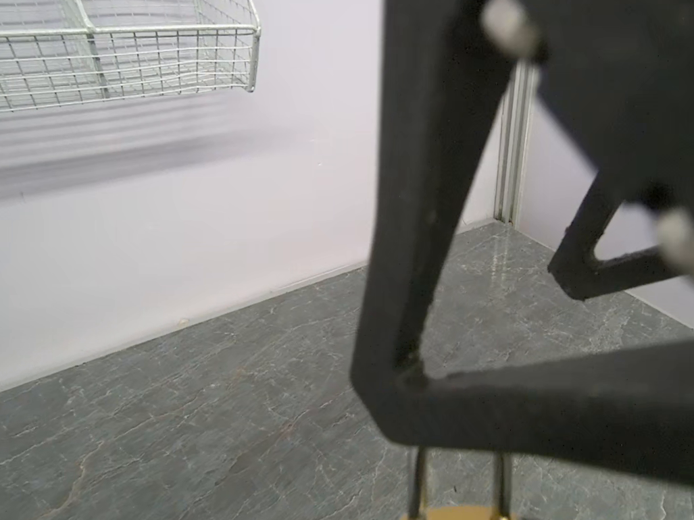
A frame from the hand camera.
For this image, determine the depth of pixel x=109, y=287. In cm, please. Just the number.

57.7

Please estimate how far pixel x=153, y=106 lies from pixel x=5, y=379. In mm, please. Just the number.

302

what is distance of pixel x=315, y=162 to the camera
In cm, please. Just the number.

63.6

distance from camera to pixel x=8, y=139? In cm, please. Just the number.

50.5

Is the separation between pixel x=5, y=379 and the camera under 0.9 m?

Yes.

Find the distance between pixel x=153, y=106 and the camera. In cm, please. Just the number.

54.2

